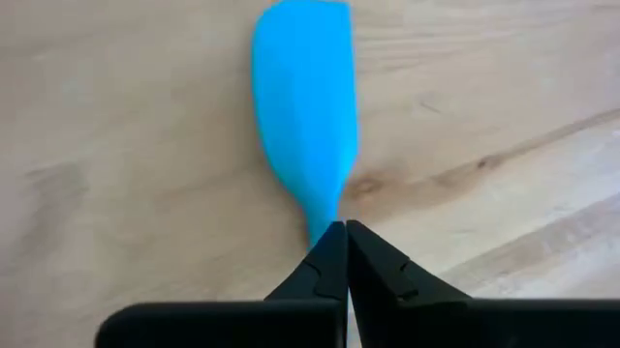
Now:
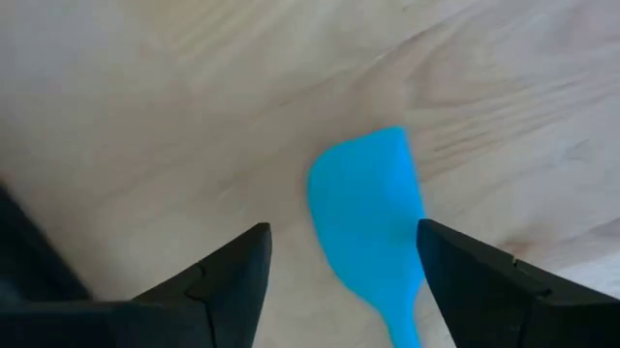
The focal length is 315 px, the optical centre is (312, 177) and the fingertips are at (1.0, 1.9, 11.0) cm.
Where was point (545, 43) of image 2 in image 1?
out of view
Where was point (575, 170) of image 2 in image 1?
[425, 117]
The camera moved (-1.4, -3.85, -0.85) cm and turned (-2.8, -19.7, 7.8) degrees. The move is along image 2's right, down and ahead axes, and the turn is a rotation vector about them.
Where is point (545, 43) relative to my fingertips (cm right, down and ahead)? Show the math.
In image 1: out of view, so can't triangulate
Estimated depth ~ 10.6 cm
Right of the camera ~ 8.0 cm
Down from the camera ~ -4.6 cm
From the fingertips = (right, down, depth) - fingertips = (8.0, -4.6, 10.6) - (1.0, 1.9, 11.0) = (7.0, -6.5, -0.4) cm
Would closing now pinch that exact spot? no
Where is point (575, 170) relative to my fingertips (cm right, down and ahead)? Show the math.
In image 1: (425, 117)
Lens distortion: small
Corrected for the turn = (425, 117) rotated by (2.8, 19.7, -7.8) degrees = (560, 59)
Parallax in y = 59 - 170 = -111 px
Pixels from centre = 59 - 177 = -118 px
Depth = (focal length * move down - pixels from centre * move ahead) / parallax = (315 * (-3.85) - (-118) * (-0.85)) / (-111) = (-1212.75 - 100.3) / (-111) = -1313.05 / (-111) = 11.8 cm
Right of the camera ~ 10.0 cm
Down from the camera ~ -0.3 cm
From the fingertips = (right, down, depth) - fingertips = (10.0, -0.3, 11.8) - (1.0, 1.9, 11.0) = (9.0, -2.2, 0.8) cm
Would closing now pinch that exact spot? no
